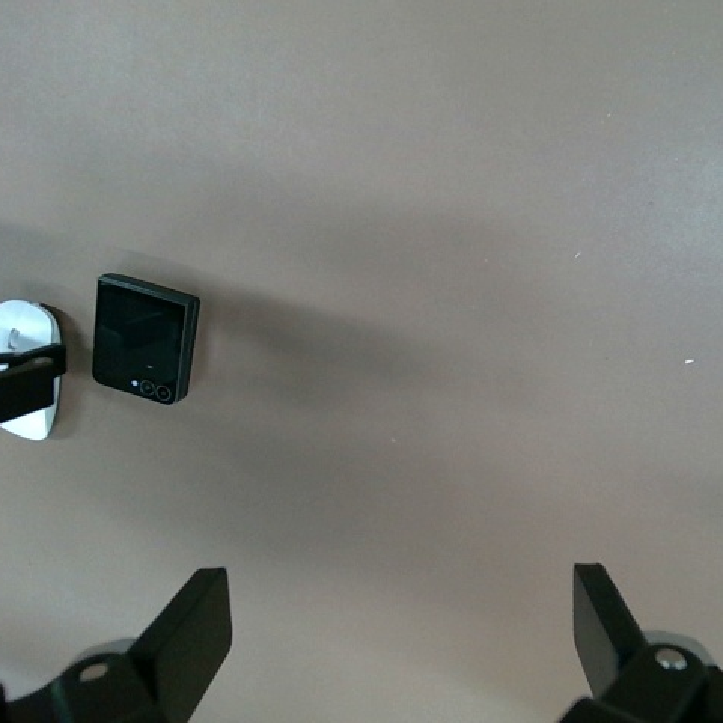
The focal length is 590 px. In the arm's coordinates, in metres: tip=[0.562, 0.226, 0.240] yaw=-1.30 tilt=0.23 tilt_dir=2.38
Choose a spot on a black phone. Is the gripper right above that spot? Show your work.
Black phone: pixel (146, 320)
Spot straight below the gripper: (490, 370)
Offset right in the image ≈ -0.244 m
Offset up in the image ≈ 0.033 m
Image right, in the arm's axes = (cos(yaw), sin(yaw)) = (cos(-1.30), sin(-1.30)) = (0.267, -0.964)
Image up, in the arm's axes = (-sin(yaw), cos(yaw)) = (0.964, 0.267)
Move = offset right × image right + offset up × image up = -0.244 × (0.267, -0.964) + 0.033 × (0.964, 0.267) = (-0.033, 0.244) m
New position = tip + move = (0.562, 0.226) + (-0.033, 0.244) = (0.529, 0.470) m
Distance to move = √((-0.033)² + 0.244²) = 0.246 m
Lined up (within 0.02 m)? 0.246 ≥ 0.02, so no
